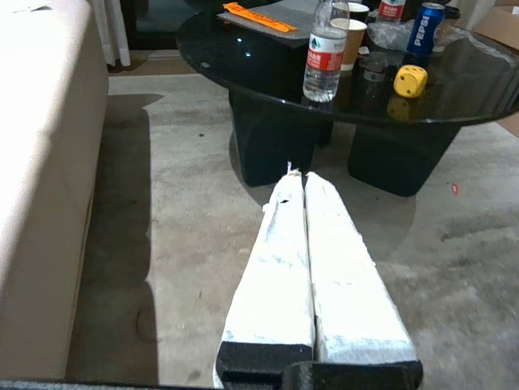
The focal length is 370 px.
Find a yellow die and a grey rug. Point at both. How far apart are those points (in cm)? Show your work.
Yellow die: pixel (411, 79), depth ≈ 72.5 cm
Grey rug: pixel (507, 248), depth ≈ 105.6 cm
Difference in the image plane ≈ 55.4 cm
Depth difference = 105.6 - 72.5 = 33.1 cm
Total distance = √(difference in the image plane² + depth difference²) = √(55.4² + 33.1²) = 64.5 cm
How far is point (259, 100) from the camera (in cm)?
72.2
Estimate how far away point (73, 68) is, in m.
0.791
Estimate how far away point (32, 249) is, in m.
0.473
